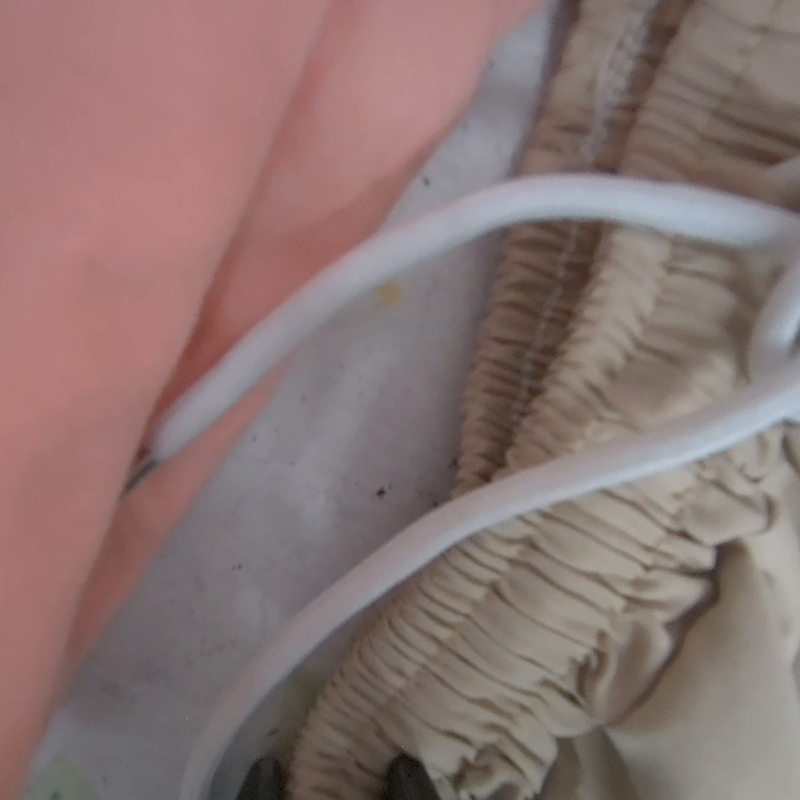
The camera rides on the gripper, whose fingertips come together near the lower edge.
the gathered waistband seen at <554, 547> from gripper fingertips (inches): 2
